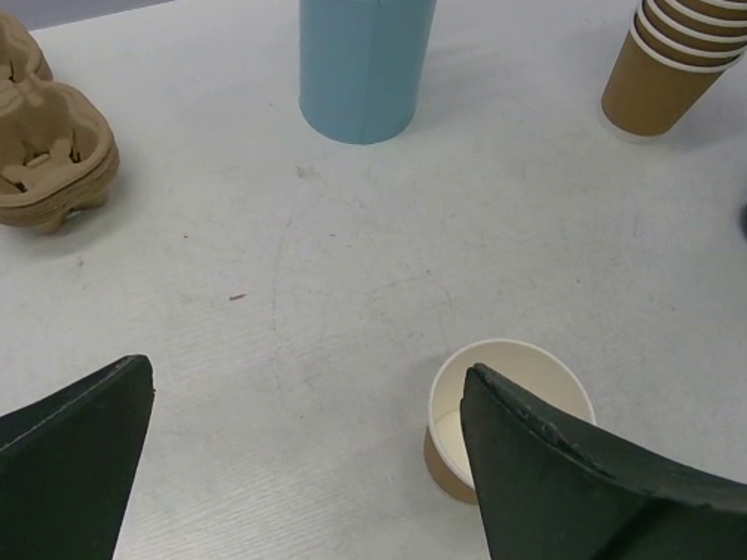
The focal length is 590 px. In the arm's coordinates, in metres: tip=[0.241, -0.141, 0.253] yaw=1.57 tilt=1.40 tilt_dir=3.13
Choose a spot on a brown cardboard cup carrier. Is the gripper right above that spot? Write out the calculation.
Brown cardboard cup carrier: at (31, 147)
Where the gripper would land: (303, 526)
Offset right in the picture ≈ -0.210 m
Offset up in the picture ≈ 0.255 m
Picture right, in the arm's axes = (cos(yaw), sin(yaw)) = (cos(1.57), sin(1.57)) = (0.001, 1.000)
Picture up, in the arm's axes = (-sin(yaw), cos(yaw)) = (-1.000, 0.001)
Move = offset right · picture right + offset up · picture up = -0.210 · (0.001, 1.000) + 0.255 · (-1.000, 0.001) = (-0.255, -0.210) m
New position = tip + move = (0.241, -0.141) + (-0.255, -0.210) = (-0.014, -0.351) m
Length of the move = √((-0.255)² + (-0.210)²) = 0.330 m
Lined up (within 0.02 m)? 0.330 ≥ 0.02, so no
